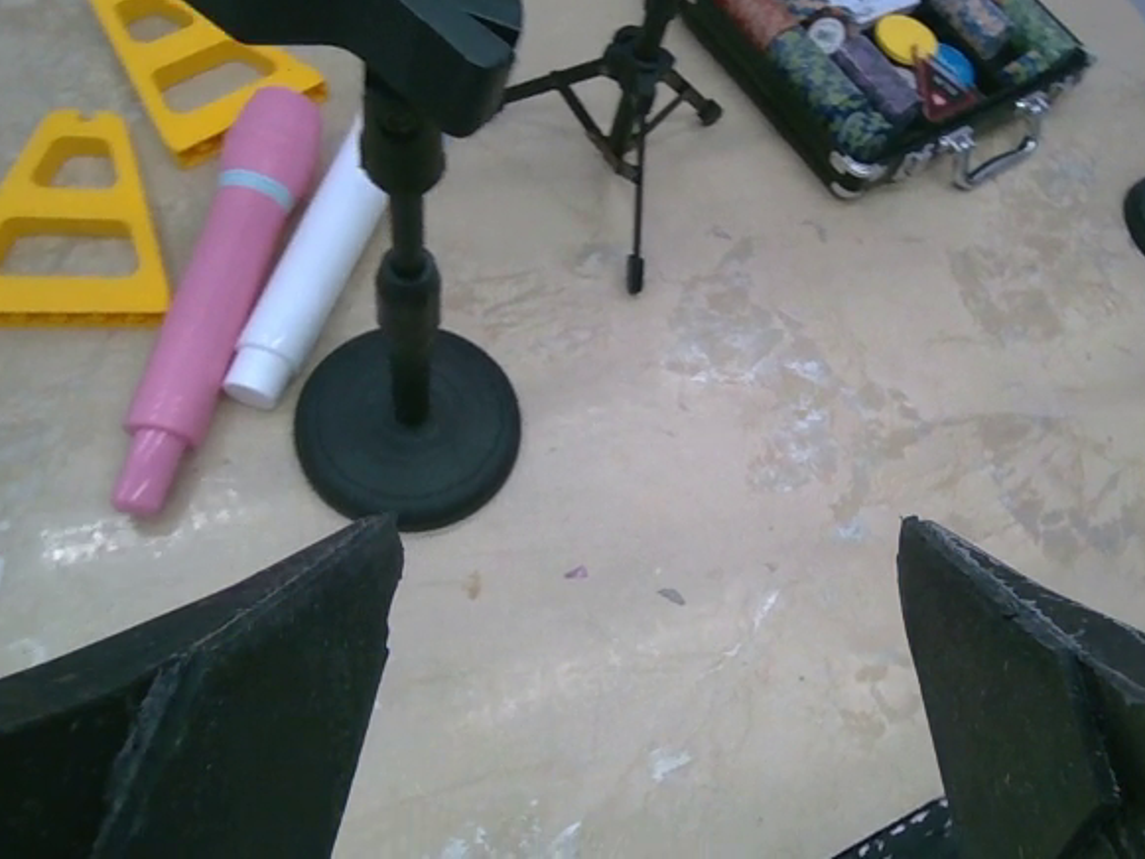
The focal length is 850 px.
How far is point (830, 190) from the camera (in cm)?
58.8
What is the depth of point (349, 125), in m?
0.503
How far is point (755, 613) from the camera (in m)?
0.440
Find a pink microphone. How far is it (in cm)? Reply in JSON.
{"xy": [272, 140], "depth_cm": 43.8}
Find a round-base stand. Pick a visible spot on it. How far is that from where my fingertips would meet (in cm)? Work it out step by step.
Where the fingertips would meet: at (649, 532), depth ≈ 14.8 cm
Round-base stand: at (422, 473), depth ≈ 40.7 cm
Ahead = object depth - fingertip depth = 40.7 - 14.8 = 25.9 cm
Right of the fingertips ≈ -12.3 cm
Down from the fingertips ≈ 1.4 cm
Distance = √(ahead² + right² + down²) = √(25.9² + (-12.3)² + 1.4²) = 28.7 cm
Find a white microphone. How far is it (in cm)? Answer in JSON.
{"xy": [347, 203], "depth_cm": 44.3}
